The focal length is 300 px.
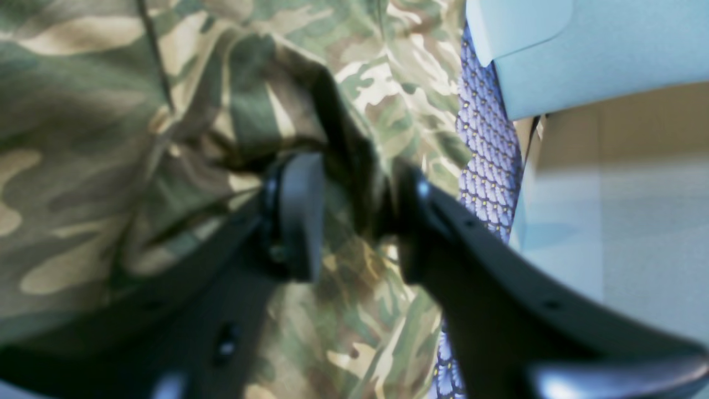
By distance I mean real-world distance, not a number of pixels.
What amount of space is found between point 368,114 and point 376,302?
12.6cm

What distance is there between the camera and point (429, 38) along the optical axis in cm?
28.6

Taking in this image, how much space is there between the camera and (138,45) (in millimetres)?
97

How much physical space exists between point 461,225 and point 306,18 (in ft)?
0.51

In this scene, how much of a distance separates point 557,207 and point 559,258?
0.10 metres

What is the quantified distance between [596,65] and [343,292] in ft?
1.57

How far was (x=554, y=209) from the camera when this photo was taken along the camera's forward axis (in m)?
0.50

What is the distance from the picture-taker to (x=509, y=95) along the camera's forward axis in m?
0.48

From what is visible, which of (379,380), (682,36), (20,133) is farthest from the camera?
(682,36)

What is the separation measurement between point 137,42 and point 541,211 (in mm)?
566

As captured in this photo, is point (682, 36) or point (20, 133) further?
point (682, 36)

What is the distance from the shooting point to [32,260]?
0.277ft

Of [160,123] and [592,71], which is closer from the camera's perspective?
[160,123]

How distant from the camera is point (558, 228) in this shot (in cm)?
47.6

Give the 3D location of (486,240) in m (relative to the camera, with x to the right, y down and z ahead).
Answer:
(0.032, 0.010, 0.074)

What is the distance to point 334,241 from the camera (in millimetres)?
169

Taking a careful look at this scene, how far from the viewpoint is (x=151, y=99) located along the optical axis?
3.93 inches

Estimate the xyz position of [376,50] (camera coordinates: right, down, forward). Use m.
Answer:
(0.016, -0.110, 0.223)

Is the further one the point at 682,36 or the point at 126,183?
the point at 682,36

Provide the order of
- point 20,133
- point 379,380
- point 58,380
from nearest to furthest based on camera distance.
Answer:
point 58,380 < point 20,133 < point 379,380

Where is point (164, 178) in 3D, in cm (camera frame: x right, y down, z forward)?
(-6.4, -0.7, 10.1)

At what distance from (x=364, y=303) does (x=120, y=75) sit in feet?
0.52

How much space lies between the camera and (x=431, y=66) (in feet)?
0.95
